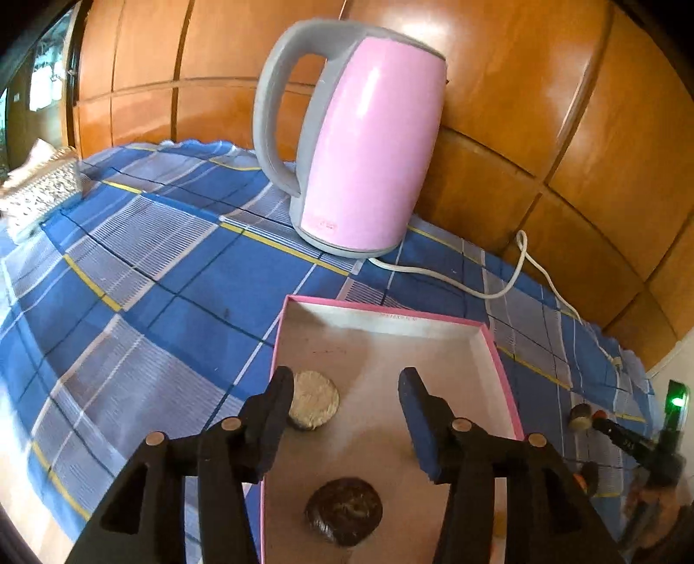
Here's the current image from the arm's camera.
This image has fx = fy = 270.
Question: Calculate the distance from pixel column 518, row 243 to pixel column 148, row 393. Use inches. Roughly is fine.
Answer: 19 in

Question: How far back from the lens is pixel column 461, row 114? Use inches. Roughly is fine.
Answer: 12 in

Question: Estimate, in the real 3D scene, the distance from pixel column 174, row 450 to pixel column 175, row 349. Use inches. Roughly is fine.
Answer: 5 in

Question: For the log: distance between pixel column 486, row 221 and pixel column 551, row 232? Use inches. Roughly is fine.
Answer: 5 in

